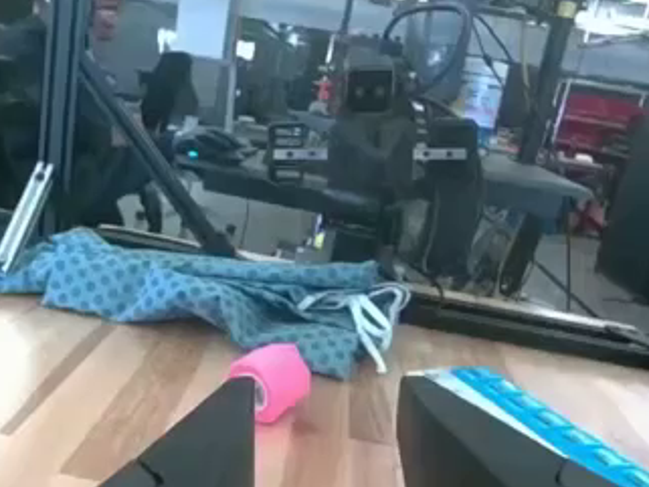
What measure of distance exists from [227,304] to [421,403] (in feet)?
1.699

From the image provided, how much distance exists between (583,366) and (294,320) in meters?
0.340

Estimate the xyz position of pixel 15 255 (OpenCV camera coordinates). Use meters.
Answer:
(-0.332, 0.013, 0.674)

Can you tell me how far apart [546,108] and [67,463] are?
1457mm

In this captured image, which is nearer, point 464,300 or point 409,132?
point 409,132

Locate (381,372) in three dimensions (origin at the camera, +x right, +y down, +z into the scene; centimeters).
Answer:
(5.3, 12.3, 62.0)

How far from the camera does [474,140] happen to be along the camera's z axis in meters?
0.614

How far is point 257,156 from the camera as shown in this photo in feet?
4.627

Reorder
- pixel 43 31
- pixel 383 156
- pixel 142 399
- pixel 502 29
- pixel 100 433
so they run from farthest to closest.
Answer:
pixel 502 29 → pixel 43 31 → pixel 383 156 → pixel 142 399 → pixel 100 433

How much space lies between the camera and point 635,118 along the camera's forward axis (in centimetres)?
467.3

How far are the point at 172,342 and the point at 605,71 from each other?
16.228 ft

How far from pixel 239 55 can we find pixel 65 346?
4.015 meters

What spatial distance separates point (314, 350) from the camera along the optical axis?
0.595 m

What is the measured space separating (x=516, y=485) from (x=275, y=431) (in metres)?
0.430

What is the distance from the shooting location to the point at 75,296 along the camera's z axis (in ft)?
2.005

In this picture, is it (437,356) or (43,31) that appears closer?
(437,356)

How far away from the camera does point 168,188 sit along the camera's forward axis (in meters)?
0.751

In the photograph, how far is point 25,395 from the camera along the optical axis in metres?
0.452

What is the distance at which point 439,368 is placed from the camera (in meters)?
0.662

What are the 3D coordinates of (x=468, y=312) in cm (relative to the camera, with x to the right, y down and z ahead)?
(17.4, 8.6, 81.9)

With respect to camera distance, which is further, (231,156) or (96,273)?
(231,156)

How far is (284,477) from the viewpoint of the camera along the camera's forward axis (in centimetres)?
42.4

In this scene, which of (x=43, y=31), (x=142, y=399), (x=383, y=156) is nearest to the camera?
(x=142, y=399)
